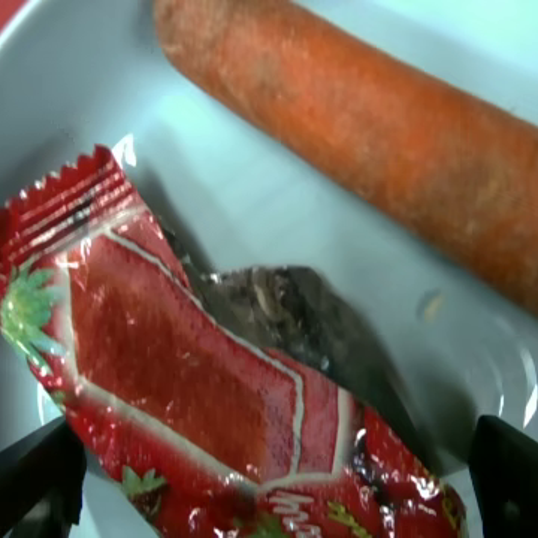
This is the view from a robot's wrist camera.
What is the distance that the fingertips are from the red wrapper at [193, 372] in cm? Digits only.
2.7
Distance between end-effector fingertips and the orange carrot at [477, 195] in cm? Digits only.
6.0
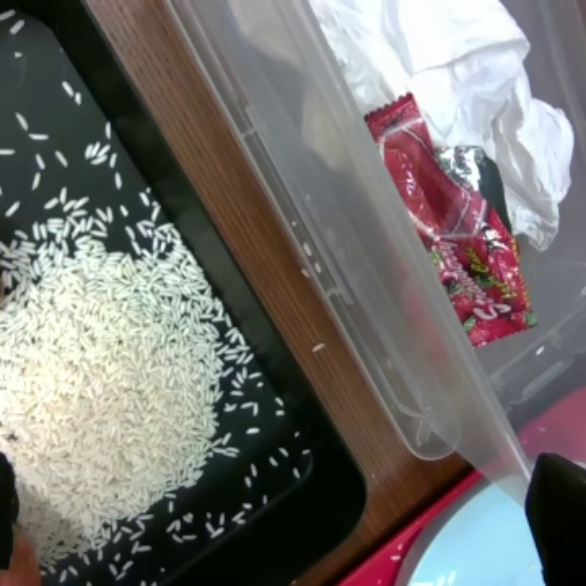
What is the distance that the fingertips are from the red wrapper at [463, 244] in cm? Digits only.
17.7
